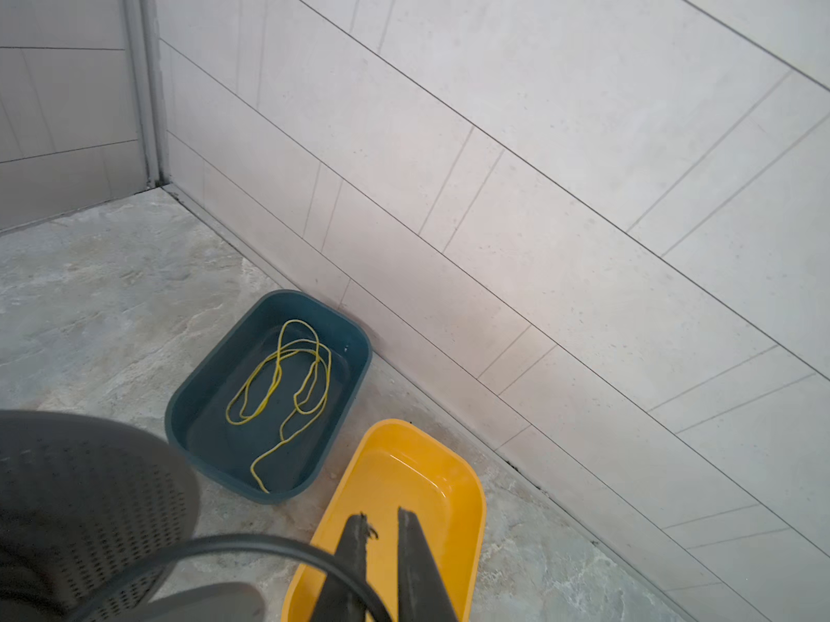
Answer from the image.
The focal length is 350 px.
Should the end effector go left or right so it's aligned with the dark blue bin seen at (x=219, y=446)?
left
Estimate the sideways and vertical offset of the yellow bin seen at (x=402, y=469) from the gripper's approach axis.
To line the gripper up with the yellow bin seen at (x=402, y=469) in its own frame, it should move 3.0 cm right and 26.7 cm down.
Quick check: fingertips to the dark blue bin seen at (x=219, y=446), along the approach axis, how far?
Around 24.2 cm to go.
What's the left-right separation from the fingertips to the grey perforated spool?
Looks like 10.4 cm left.
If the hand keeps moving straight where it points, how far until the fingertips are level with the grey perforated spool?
Something like 2.3 cm.
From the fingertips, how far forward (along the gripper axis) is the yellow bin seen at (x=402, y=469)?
Approximately 27.3 cm.
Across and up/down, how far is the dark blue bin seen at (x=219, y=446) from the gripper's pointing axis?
It's 18.0 cm left and 19.6 cm down in the gripper's frame.
